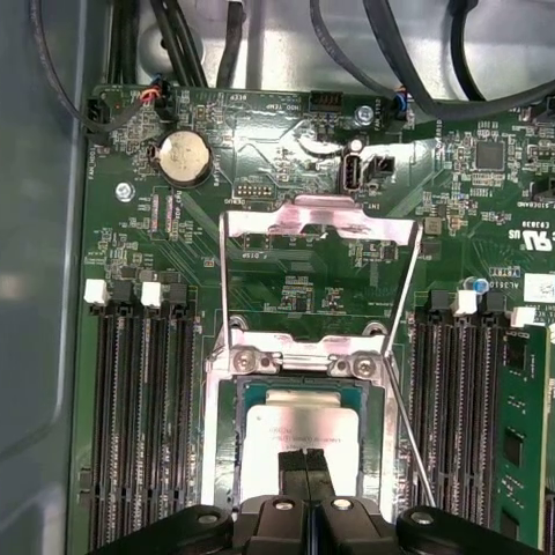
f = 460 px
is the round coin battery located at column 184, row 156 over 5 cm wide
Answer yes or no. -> No.
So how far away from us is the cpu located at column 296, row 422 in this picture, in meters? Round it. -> About 0.17 m.
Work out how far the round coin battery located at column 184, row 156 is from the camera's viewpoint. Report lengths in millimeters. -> 178 mm or so.
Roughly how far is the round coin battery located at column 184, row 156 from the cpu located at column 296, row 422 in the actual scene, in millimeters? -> I get 111 mm.
